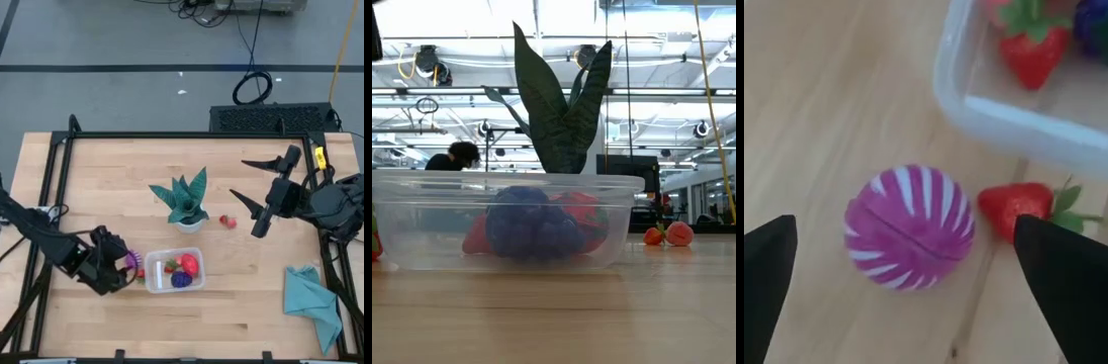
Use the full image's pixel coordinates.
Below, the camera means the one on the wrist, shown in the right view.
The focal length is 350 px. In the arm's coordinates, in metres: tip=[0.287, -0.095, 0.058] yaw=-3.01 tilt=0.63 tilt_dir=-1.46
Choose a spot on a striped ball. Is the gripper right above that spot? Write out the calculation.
Striped ball: at (909, 226)
Going straight down, the gripper lands at: (903, 241)
Error right in the picture ≈ 0.002 m
Error up in the picture ≈ 0.006 m
Picture right, in the arm's axes = (cos(yaw), sin(yaw)) = (cos(-3.01), sin(-3.01)) = (-0.991, -0.131)
Picture up, in the arm's axes = (-sin(yaw), cos(yaw)) = (0.131, -0.991)
Move = error right * picture right + error up * picture up = 0.002 * (-0.991, -0.131) + 0.006 * (0.131, -0.991) = (-0.001, -0.006) m
Goal = tip + move = (0.287, -0.095) + (-0.001, -0.006) = (0.286, -0.101) m
Length of the move = sqrt((-0.001)^2 + (-0.006)^2) = 0.006 m
Lined up (within 0.02 m)? 0.006 < 0.02, so yes
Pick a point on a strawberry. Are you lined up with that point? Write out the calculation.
Strawberry: at (1020, 204)
Going straight down, the gripper lands at: (903, 241)
Error right in the picture ≈ 0.055 m
Error up in the picture ≈ 0.018 m
Picture right, in the arm's axes = (cos(yaw), sin(yaw)) = (cos(-3.01), sin(-3.01)) = (-0.991, -0.131)
Picture up, in the arm's axes = (-sin(yaw), cos(yaw)) = (0.131, -0.991)
Move = error right * picture right + error up * picture up = 0.055 * (-0.991, -0.131) + 0.018 * (0.131, -0.991) = (-0.052, -0.025) m
Goal = tip + move = (0.287, -0.095) + (-0.052, -0.025) = (0.235, -0.120) m
Length of the move = sqrt((-0.052)^2 + (-0.025)^2) = 0.058 m
Lined up (within 0.02 m)? 0.058 >= 0.02, so no
